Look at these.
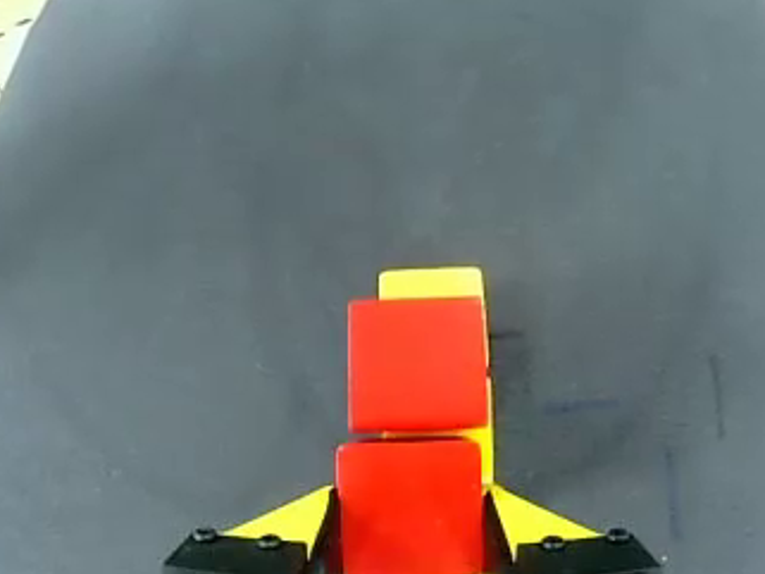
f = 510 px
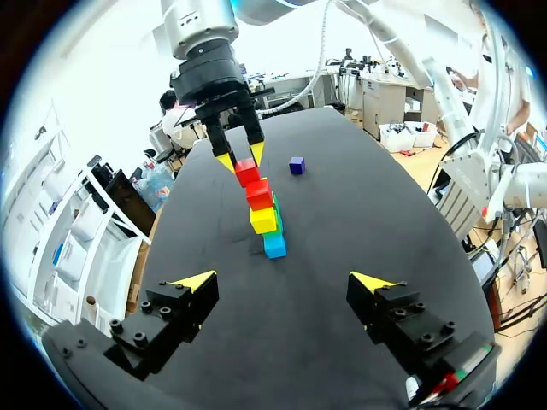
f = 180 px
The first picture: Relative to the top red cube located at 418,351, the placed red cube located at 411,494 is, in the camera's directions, 0.2cm to the left, 3.5cm down and 0.4cm forward.
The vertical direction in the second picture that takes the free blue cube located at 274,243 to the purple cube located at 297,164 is up.
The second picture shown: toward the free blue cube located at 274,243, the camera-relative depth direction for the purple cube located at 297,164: closer
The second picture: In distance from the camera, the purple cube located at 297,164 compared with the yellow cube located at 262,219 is farther.
